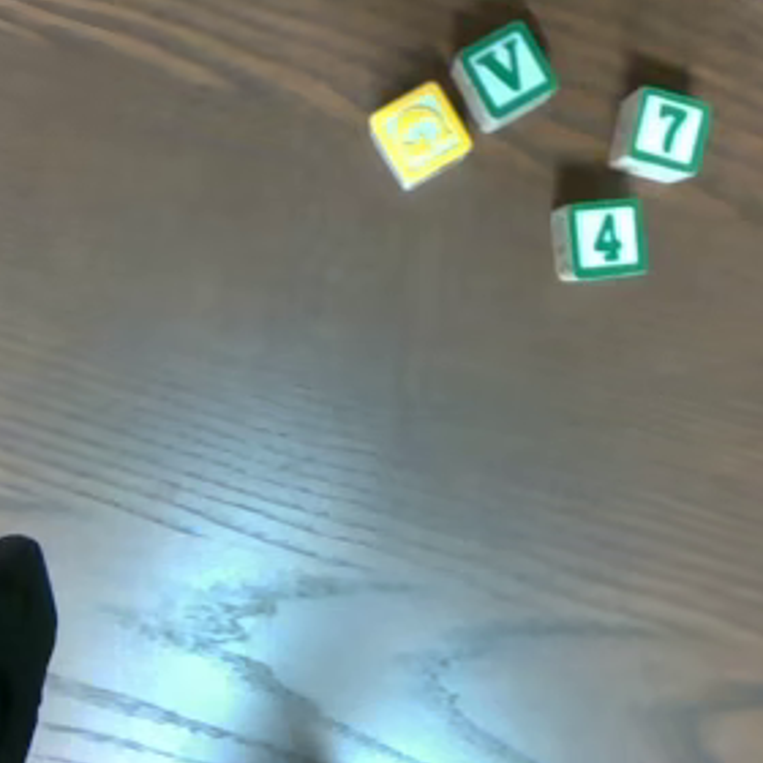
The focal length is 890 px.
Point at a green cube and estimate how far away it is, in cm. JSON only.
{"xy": [502, 72], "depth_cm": 34.5}
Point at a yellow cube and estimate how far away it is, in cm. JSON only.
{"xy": [423, 143], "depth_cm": 34.3}
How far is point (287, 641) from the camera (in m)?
0.365
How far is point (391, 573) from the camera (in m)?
0.369
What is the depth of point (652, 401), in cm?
38.1
